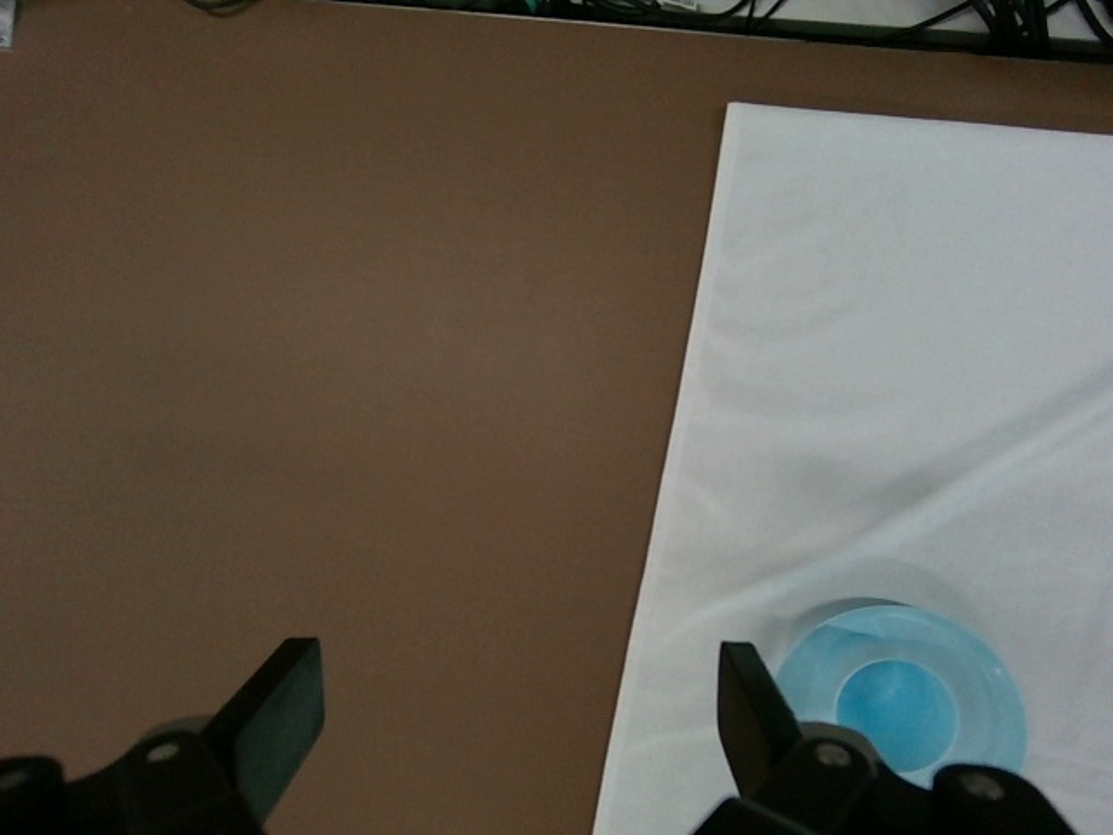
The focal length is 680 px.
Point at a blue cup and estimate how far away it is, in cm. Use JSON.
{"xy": [894, 674], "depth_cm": 49.8}
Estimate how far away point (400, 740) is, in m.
0.58
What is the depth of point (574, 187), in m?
0.54
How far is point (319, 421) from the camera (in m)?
0.58
